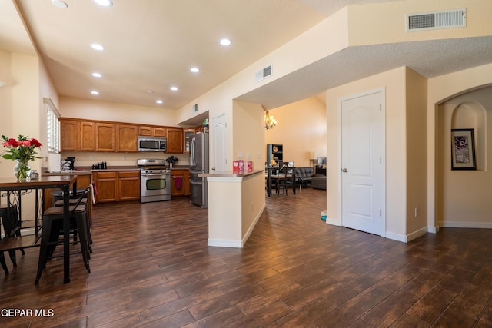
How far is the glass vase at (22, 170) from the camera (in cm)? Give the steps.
Edge pixels: (22, 161), (22, 181)
Physical size ~ 20.4 cm
Size in the image = 181 - 161 = 20 px
Focal length ~ 230 px
Distance from the camera = focal length * physical size / size in the image = 230 * 20.4 / 20 = 234.6 cm
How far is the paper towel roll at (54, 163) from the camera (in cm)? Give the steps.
Edge pixels: (54, 153), (54, 172)
Physical size ~ 34.7 cm
Size in the image = 172 - 153 = 19 px
Distance from the camera = focal length * physical size / size in the image = 230 * 34.7 / 19 = 420.1 cm
